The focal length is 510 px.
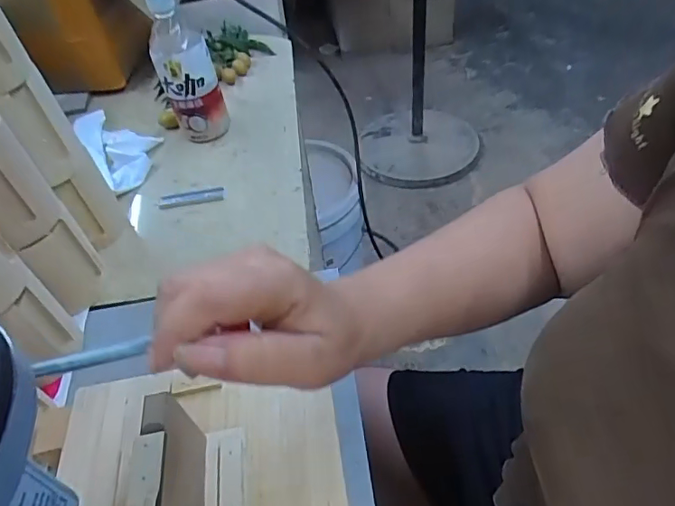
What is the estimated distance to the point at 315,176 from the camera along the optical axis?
1.100 m

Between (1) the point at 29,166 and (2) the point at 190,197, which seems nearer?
(1) the point at 29,166

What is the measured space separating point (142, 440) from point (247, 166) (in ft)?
1.365

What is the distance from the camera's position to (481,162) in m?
1.669

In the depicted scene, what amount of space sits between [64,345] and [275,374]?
1.166 feet

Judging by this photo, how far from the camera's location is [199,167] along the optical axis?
656 millimetres

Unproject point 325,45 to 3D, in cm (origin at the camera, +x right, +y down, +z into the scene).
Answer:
(-4.7, -84.0, 208.3)

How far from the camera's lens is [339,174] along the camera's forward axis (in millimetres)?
1109

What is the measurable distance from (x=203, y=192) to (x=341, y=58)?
164.6 centimetres

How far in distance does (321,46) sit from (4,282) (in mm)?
1893

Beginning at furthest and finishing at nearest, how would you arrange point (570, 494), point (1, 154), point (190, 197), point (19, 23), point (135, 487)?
point (19, 23)
point (190, 197)
point (1, 154)
point (135, 487)
point (570, 494)

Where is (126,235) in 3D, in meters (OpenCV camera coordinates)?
(-0.241, -0.020, 0.590)

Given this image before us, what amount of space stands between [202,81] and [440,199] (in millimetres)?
1050

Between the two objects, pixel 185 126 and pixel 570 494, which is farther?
pixel 185 126

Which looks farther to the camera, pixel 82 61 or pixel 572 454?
pixel 82 61

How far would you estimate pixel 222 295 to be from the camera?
0.197m

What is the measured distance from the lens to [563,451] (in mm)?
223

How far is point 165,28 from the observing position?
0.600m

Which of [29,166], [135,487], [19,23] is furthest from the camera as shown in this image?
[19,23]

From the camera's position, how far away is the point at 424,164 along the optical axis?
64.70 inches

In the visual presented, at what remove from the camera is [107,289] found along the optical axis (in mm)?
526

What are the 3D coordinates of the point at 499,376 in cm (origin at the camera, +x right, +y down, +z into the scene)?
(18.0, 13.7, 56.6)

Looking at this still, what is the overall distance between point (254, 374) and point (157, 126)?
0.609m
